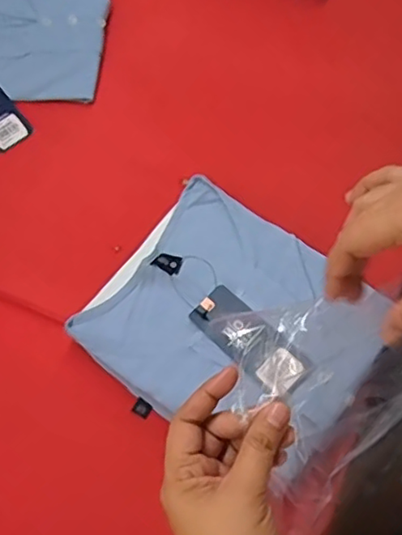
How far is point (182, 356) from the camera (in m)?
0.57
